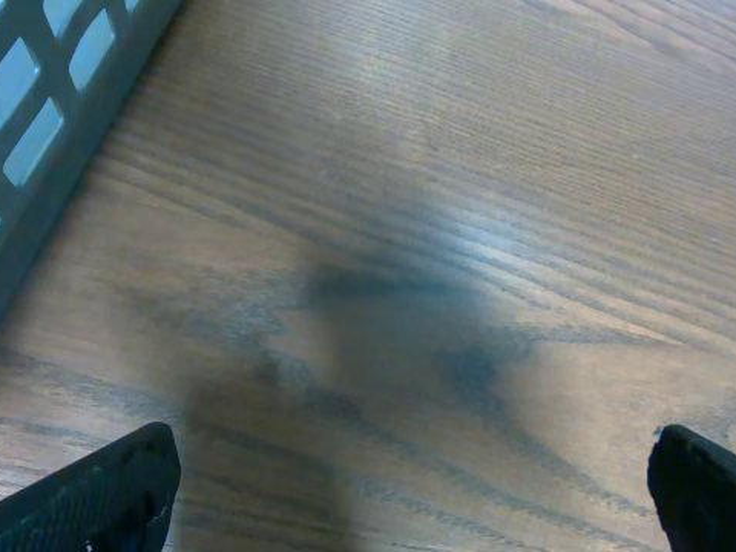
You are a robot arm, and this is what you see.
Q: The surface at x=439, y=341 to the surface at x=85, y=197, how far? (in cm) Digits only.
A: 14.8
Q: I want to know how far the surface at x=40, y=514 is from the camera. (in cm) Digits only.
A: 7.0
Q: Is the surface at x=588, y=508 nearer the camera than the surface at x=703, y=91, or is it the reverse?
A: surface at x=588, y=508
Q: How far from the camera would you say the surface at x=483, y=115 is? (in cm) Digits only.
A: 24.1
Q: How far is the surface at x=483, y=115 away from the surface at x=40, y=514? (in cm) Digits only.
A: 22.8
